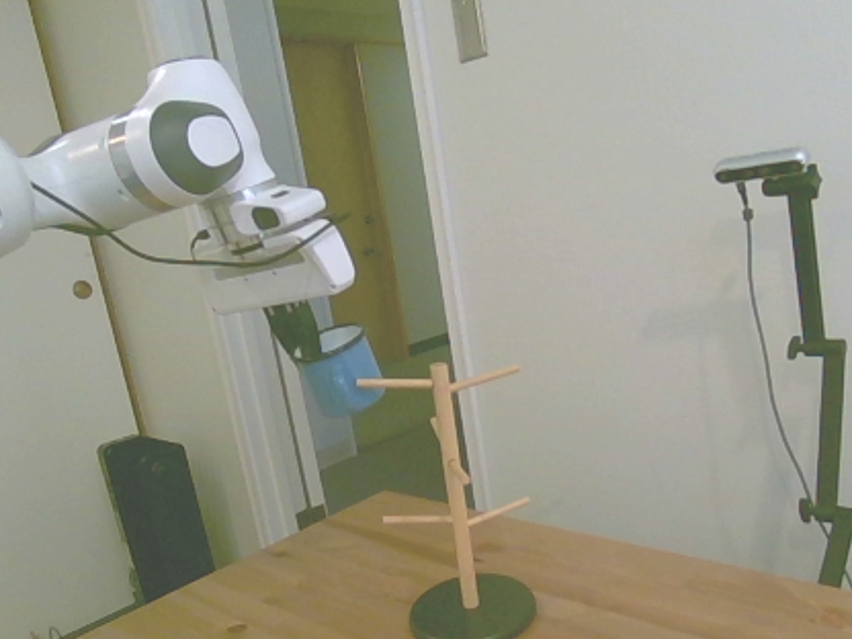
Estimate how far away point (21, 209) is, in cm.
55.7
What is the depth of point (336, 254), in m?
0.830
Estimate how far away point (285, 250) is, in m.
0.840
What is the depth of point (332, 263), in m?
0.825
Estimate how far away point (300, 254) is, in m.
0.834
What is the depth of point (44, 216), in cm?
71.4
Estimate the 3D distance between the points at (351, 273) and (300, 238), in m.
0.064
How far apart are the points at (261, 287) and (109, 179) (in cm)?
19.1
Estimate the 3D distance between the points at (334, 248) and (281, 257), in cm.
6.2
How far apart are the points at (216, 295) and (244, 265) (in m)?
0.067
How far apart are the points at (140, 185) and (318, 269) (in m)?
0.180
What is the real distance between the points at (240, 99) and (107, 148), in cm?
15.1
